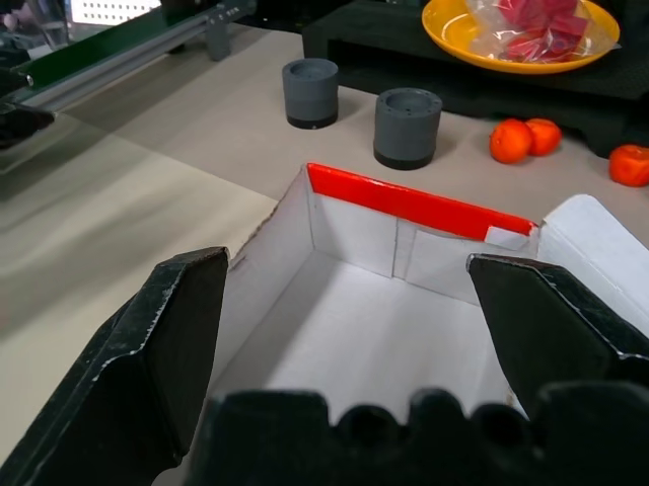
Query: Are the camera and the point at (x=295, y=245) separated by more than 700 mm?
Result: no
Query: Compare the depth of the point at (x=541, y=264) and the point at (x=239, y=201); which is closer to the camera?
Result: point at (x=541, y=264)
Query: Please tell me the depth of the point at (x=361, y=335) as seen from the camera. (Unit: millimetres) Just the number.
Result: 266
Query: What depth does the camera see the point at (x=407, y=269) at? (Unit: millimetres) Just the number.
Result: 291
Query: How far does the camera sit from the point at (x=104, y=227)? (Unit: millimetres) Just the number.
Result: 354
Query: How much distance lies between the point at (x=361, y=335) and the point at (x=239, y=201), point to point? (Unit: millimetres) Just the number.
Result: 178
